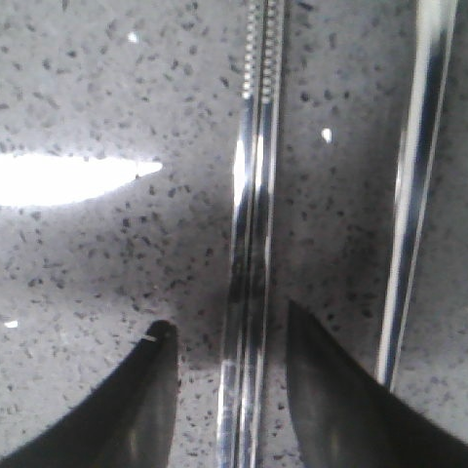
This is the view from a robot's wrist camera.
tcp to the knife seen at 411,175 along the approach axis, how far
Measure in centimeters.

About 1.7 cm, forward only.

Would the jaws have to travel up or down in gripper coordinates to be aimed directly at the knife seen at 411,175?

Move up.

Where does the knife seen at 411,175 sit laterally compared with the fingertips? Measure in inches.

1.7 in right, more or less.

